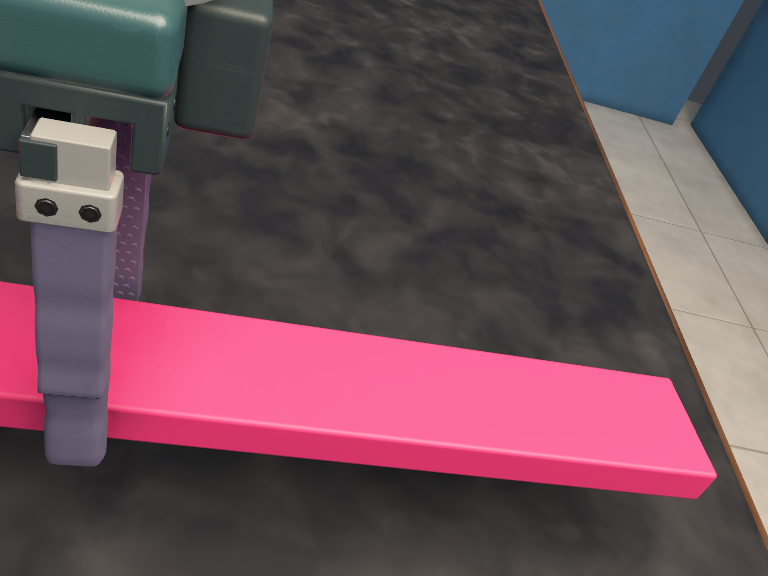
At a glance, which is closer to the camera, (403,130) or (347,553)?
(347,553)

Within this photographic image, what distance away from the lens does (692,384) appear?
18.44 inches

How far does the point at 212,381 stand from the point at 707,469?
0.202 m

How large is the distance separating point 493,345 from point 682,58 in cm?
272.5

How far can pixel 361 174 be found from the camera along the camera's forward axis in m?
0.555

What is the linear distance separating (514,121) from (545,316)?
0.288 m

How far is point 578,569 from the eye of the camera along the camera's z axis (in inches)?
13.36

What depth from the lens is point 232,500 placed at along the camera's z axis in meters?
0.319

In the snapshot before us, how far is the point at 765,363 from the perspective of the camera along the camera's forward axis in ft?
6.065

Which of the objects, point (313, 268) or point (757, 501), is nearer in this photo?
point (313, 268)

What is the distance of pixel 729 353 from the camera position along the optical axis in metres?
1.840

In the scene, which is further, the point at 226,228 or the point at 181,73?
the point at 226,228

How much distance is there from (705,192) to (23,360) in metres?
2.634

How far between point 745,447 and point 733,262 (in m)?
0.803

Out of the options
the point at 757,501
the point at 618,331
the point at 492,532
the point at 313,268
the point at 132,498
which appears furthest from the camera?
the point at 757,501

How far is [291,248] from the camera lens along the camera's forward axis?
0.464m

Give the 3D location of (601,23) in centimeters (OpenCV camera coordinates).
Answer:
(80.6, -98.1, 270.3)

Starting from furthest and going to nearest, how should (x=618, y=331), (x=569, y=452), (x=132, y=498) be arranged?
(x=618, y=331) > (x=132, y=498) > (x=569, y=452)

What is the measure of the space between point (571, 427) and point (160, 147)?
200 mm

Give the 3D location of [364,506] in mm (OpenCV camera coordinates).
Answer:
(-9, 100, 334)

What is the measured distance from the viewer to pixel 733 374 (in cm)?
177.6

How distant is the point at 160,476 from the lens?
31.8 centimetres

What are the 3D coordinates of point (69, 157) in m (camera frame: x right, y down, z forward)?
(-0.071, -0.029, 0.163)
